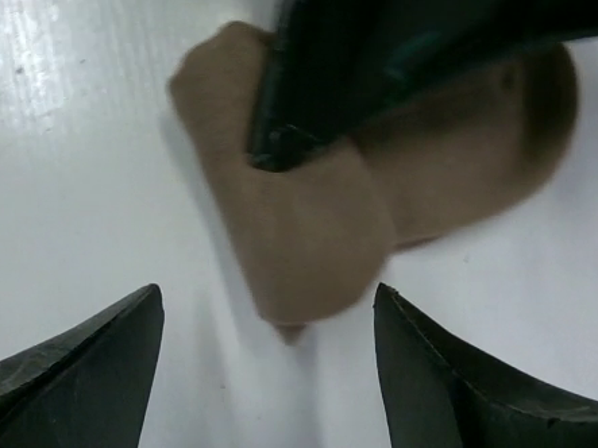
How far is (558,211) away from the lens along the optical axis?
224mm

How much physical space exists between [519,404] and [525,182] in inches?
6.17

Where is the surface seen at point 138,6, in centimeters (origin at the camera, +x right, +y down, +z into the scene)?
(-5.7, -7.7, 18.7)

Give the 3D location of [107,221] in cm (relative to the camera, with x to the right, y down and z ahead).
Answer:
(-6.9, -0.1, 18.8)

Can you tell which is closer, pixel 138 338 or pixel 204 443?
pixel 138 338

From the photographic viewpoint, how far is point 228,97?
0.164m

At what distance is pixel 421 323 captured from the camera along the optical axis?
0.115 m

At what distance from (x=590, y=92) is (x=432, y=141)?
0.078 meters

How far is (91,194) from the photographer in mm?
186

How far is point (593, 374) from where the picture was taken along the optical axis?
232 millimetres

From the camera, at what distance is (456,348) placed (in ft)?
0.327

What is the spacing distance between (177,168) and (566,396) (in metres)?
0.148

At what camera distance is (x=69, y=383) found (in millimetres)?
86

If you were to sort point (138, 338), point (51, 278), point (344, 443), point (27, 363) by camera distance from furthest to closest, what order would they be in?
point (344, 443) > point (51, 278) > point (138, 338) > point (27, 363)

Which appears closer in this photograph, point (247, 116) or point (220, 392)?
point (247, 116)

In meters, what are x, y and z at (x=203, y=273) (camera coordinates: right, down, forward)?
(-0.036, 0.018, 0.196)

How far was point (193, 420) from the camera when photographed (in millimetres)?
197

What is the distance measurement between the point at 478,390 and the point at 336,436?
0.472 ft

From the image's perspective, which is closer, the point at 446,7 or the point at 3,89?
the point at 446,7

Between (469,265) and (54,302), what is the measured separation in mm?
160

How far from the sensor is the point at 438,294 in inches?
8.47

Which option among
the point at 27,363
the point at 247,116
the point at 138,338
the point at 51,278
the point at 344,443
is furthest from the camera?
the point at 344,443

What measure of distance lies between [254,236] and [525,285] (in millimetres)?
125
